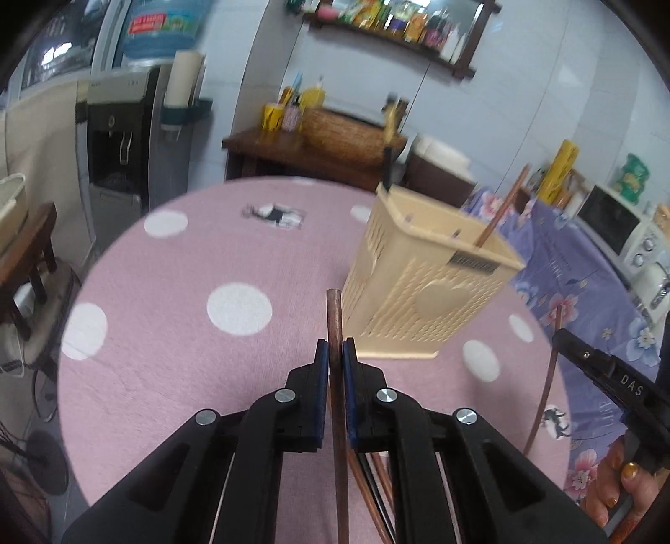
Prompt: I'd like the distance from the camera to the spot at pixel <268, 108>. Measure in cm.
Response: About 83.7 centimetres.

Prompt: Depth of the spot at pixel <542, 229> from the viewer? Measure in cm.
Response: It's roughly 82.9 centimetres from the lens.

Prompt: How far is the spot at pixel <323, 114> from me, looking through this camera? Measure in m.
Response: It's about 0.665 metres away.

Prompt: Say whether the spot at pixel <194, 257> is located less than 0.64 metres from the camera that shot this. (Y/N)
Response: Y

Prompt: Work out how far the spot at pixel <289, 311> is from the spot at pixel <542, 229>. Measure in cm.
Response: Somewhere around 112.3 centimetres.

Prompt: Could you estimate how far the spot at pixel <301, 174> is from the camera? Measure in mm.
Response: Maybe 802 millimetres.

